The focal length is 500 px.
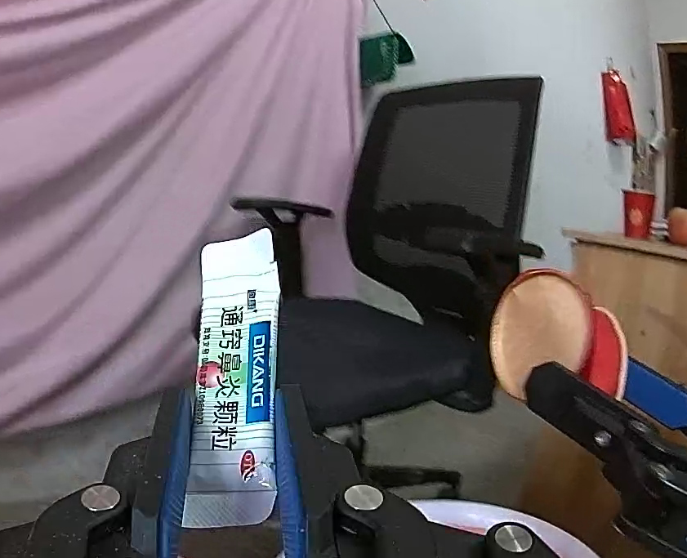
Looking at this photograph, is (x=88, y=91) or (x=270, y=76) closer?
(x=88, y=91)

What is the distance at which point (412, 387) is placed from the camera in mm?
655

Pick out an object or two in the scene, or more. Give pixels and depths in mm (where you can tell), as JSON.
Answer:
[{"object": "black office chair", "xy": [428, 312]}, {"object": "white sachet", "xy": [234, 377], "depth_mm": 116}]

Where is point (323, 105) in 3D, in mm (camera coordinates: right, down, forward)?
(-35, -406, 1134)

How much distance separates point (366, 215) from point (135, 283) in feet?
1.651

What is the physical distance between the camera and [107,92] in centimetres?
84.2

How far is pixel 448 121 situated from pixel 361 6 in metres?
0.455

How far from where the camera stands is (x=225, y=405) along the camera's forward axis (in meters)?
0.112

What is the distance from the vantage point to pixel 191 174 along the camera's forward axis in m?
0.976

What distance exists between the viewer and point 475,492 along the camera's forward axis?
1.202 metres

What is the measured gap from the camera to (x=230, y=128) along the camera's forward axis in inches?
39.66

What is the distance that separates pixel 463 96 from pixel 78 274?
840mm

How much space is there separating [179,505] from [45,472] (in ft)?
3.664

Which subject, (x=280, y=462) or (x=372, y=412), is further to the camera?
(x=372, y=412)

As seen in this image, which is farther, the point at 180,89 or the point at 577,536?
the point at 180,89

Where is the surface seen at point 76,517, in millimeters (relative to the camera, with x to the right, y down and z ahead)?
(-41, 39, 66)

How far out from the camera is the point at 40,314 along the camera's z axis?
81.5 centimetres

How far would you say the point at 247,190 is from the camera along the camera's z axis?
41.01 inches
